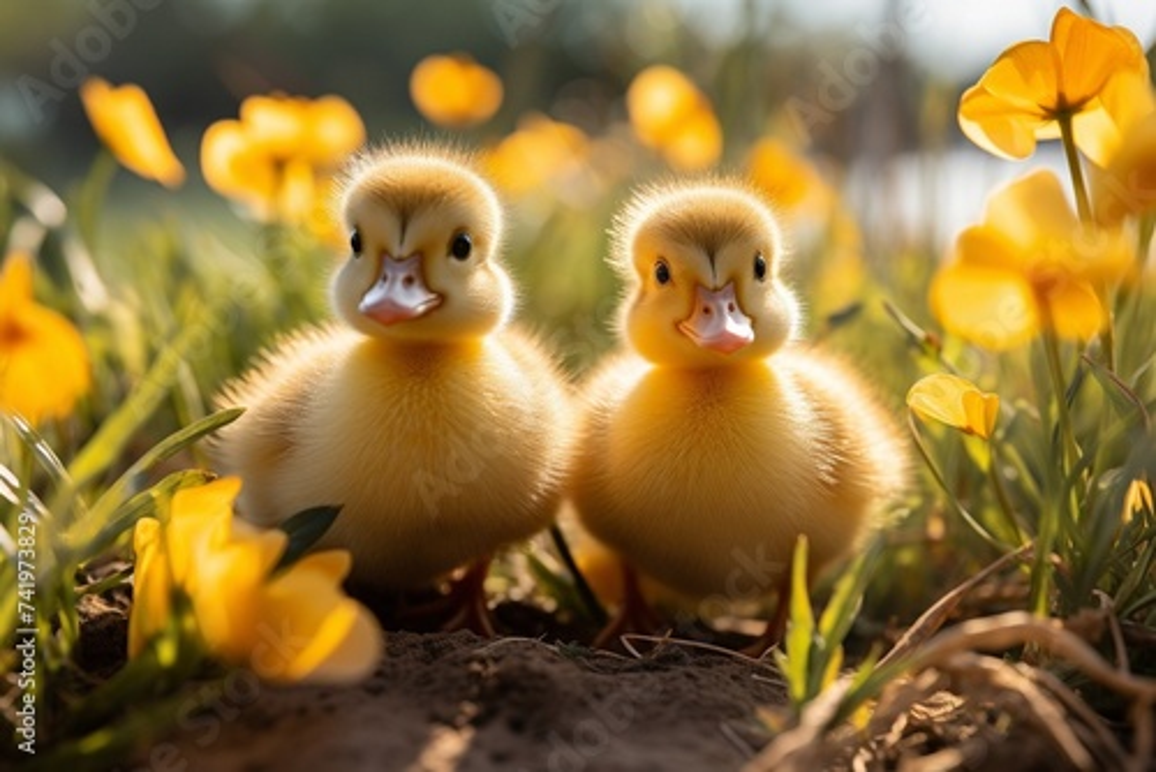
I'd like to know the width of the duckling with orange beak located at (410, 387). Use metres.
Approx. 0.086m.
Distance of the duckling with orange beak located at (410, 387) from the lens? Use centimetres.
Approx. 53.4cm.
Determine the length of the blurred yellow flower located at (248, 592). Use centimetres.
Approx. 5.8cm.
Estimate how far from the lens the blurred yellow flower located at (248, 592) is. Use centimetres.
Approx. 44.3cm.
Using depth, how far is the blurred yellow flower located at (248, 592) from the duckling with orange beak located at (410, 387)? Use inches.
Approx. 4.1in.
